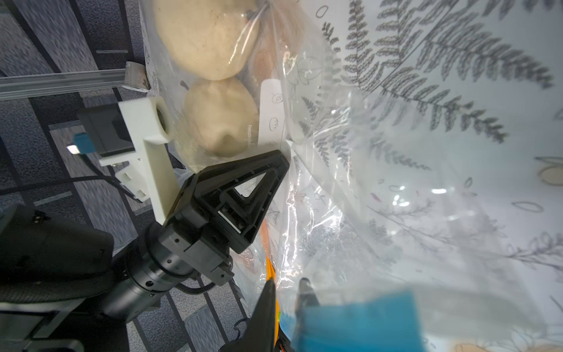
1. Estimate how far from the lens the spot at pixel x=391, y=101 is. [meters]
0.107 m.
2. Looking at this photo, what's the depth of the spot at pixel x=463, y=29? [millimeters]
78 mm.
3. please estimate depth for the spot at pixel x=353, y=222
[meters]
0.157 m.
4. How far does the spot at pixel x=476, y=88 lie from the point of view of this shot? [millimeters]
81 mm.
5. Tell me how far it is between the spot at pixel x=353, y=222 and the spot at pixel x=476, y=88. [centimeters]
10.5 cm.
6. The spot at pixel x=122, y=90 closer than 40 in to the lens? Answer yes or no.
Yes.
